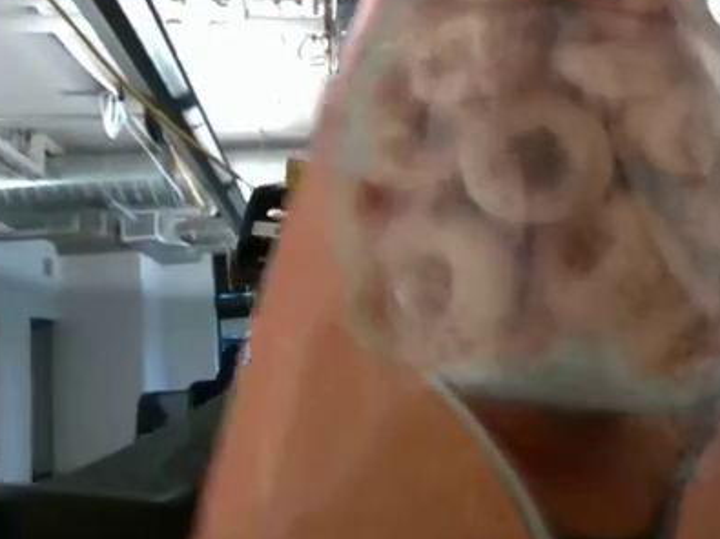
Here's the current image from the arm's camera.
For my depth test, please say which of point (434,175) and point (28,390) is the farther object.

point (28,390)

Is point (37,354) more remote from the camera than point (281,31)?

yes

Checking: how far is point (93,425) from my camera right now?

16.0 feet

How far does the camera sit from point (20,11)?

9.8 feet

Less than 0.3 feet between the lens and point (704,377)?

yes

